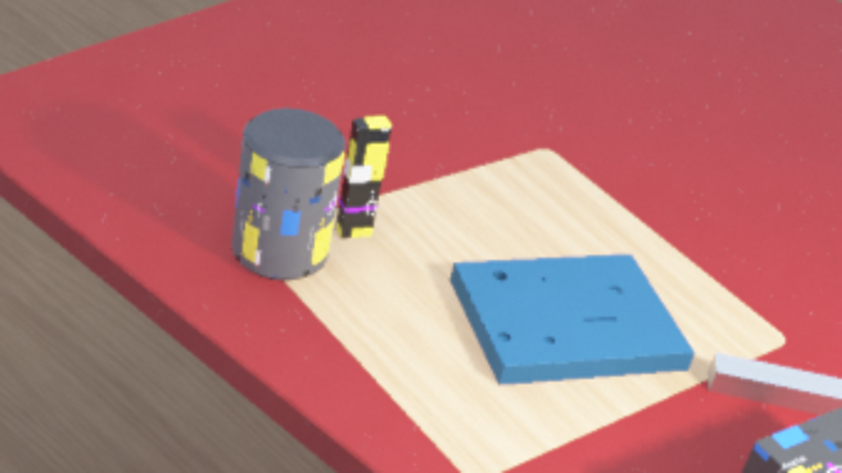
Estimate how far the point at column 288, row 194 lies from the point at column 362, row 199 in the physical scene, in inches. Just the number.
4.0
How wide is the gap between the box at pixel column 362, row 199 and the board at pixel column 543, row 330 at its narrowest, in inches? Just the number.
3.0
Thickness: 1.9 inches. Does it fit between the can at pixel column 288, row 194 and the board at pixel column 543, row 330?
yes
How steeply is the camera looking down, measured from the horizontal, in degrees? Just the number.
36
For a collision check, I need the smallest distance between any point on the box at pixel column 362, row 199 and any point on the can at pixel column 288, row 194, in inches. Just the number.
0.7
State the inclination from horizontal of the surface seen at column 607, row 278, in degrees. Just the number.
2
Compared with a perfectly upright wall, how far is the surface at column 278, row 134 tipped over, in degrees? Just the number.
90
